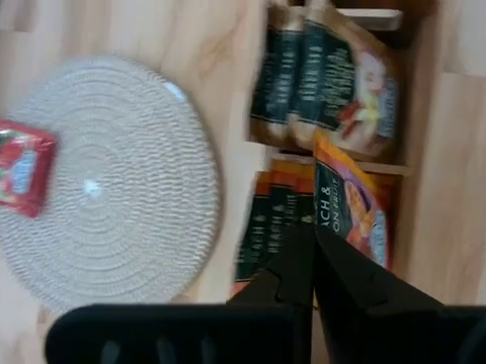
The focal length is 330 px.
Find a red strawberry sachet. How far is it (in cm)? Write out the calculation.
Position in the image: (11, 148)
Endpoints: (0, 203), (16, 124)
Size in pixels = √((16 − 0)² + (203 − 124)²) = 81 px
Actual size ≈ 6.2 cm
Distance = focal length × actual size / size in pixels = 330 × 6.2 / 81 = 25.3 cm
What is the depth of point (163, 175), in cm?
22.7
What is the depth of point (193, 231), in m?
0.223
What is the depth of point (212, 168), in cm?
21.9
